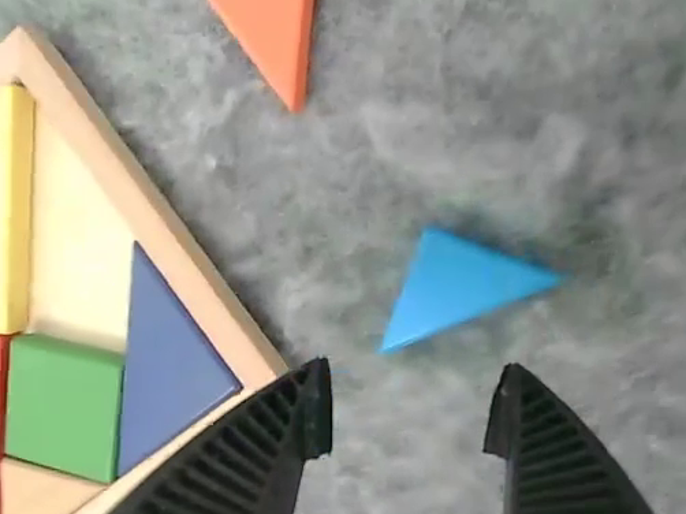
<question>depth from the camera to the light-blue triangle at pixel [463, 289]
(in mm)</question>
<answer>Roughly 145 mm.</answer>
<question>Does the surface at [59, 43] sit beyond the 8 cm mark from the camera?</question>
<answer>Yep.</answer>
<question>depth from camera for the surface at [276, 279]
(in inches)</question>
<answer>Roughly 6.6 in.</answer>
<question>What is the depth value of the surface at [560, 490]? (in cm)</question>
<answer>Roughly 8.8 cm.</answer>
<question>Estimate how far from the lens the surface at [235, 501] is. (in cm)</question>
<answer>Roughly 8.8 cm.</answer>
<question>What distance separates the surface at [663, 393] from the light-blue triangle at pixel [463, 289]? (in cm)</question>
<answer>Roughly 5.3 cm.</answer>
